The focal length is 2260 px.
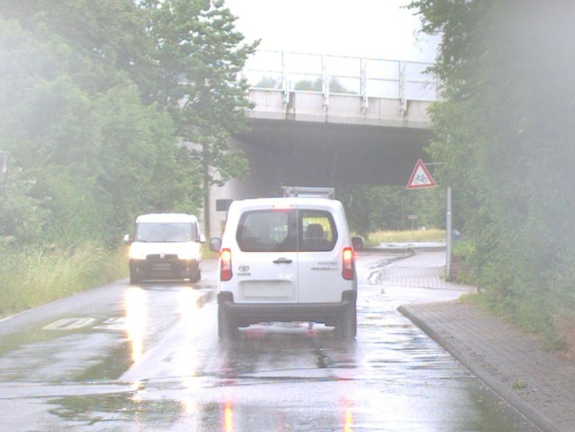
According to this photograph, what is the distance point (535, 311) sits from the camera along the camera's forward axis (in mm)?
29635

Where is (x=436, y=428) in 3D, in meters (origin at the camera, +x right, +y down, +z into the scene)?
(3.84, 5.44, 58.21)

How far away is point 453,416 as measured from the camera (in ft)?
191

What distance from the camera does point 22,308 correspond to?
127ft

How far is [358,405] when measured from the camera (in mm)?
28047

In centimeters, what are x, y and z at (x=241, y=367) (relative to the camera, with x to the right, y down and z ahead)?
(-57, 186, 2807)

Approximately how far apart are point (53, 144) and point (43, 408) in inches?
1358

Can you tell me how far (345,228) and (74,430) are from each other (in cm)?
1158

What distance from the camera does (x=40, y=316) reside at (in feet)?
123

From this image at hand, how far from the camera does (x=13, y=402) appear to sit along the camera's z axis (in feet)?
64.1

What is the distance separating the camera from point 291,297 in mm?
27943

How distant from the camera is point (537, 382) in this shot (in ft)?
62.9

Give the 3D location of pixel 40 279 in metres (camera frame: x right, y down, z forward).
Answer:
(-4.48, 1.15, 40.98)

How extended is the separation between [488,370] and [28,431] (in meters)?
6.95

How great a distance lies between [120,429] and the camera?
16.7 meters
